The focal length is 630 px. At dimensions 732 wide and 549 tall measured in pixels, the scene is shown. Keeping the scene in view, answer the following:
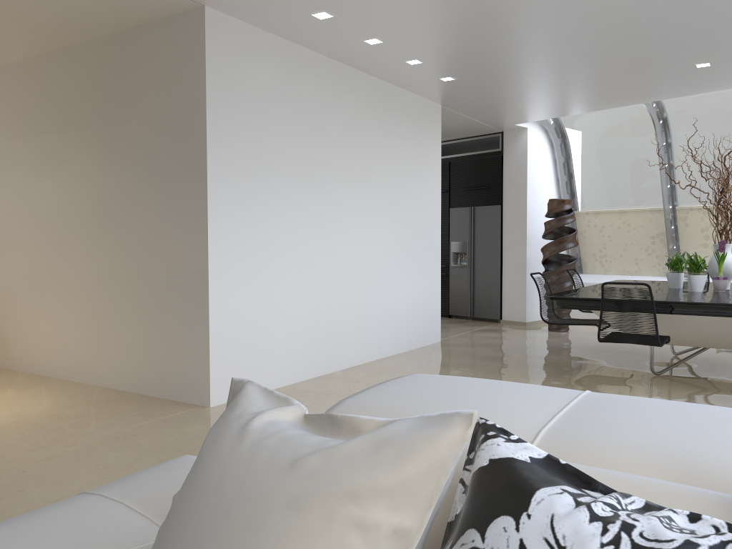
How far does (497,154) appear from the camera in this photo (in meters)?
9.62

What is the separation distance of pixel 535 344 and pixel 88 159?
525 cm

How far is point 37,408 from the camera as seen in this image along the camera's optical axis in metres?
4.64

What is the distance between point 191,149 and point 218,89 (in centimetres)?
48

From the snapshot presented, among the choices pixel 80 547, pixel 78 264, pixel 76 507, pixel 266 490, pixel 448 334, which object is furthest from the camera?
pixel 448 334

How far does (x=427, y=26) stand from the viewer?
496 cm

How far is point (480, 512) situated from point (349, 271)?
5.39 metres

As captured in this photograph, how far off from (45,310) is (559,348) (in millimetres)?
5391

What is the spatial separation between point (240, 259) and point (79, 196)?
1.67 meters

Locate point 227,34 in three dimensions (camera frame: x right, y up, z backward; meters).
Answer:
(-1.03, 1.78, -4.72)

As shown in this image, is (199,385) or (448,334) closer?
(199,385)

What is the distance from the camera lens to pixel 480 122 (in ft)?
29.0

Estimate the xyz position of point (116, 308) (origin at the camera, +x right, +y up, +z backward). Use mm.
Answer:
(-2053, -279, -5208)

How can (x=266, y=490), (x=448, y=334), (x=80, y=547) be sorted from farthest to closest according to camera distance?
(x=448, y=334) → (x=80, y=547) → (x=266, y=490)

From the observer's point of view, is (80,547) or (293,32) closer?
(80,547)

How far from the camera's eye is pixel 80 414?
14.6 ft

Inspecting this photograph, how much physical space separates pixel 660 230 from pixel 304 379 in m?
6.16

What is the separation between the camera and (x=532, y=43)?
212 inches

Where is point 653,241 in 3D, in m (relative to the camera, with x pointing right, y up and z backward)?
(4.20, 0.49, -9.25)

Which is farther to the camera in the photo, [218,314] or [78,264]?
[78,264]

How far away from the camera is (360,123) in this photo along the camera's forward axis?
6.25m

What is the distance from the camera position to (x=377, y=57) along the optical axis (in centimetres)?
579

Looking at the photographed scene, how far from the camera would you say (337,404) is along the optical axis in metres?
1.39
